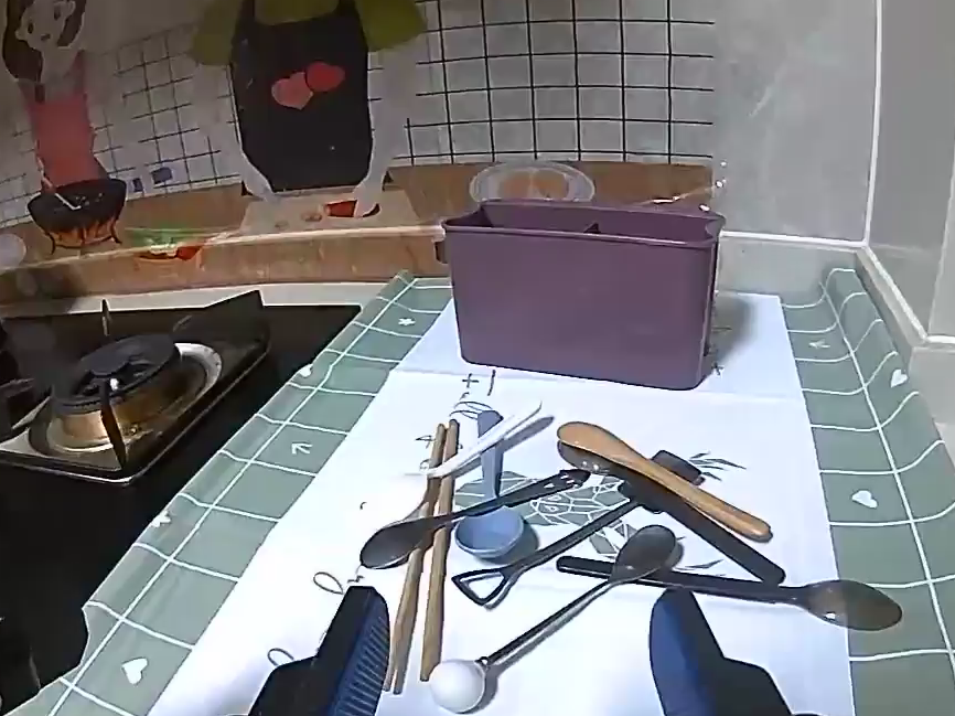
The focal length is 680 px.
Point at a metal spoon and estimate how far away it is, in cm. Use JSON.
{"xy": [457, 684], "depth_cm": 26.1}
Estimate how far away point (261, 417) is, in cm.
46.0
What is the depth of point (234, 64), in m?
0.59
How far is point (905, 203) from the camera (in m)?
0.44
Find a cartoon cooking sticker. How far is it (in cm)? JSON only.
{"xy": [298, 27], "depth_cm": 55.9}
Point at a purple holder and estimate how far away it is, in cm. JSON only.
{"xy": [579, 290], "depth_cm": 44.6}
